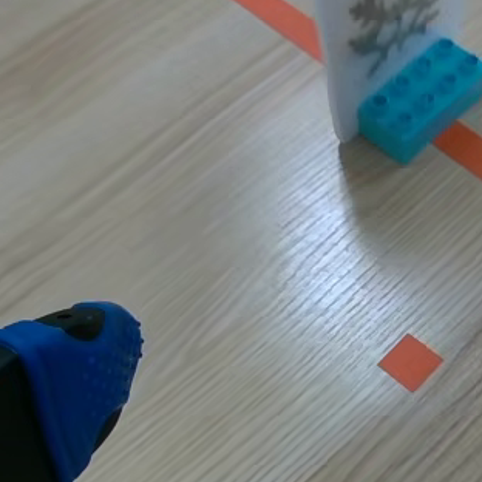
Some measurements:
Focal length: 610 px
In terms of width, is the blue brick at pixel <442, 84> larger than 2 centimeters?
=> Yes
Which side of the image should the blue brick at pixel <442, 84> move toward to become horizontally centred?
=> Left
